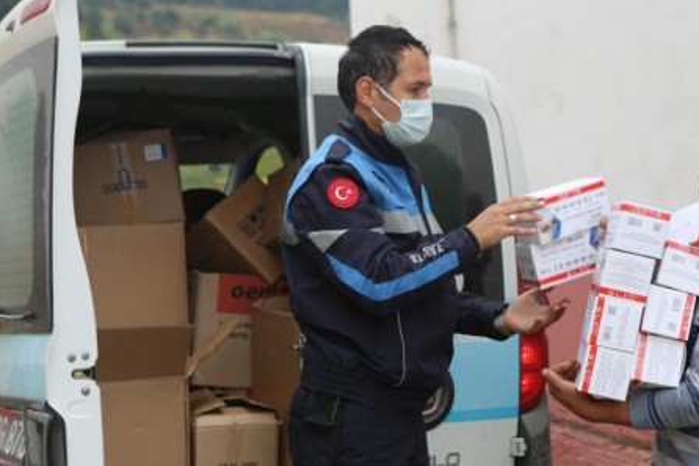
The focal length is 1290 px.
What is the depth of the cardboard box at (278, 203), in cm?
498.4
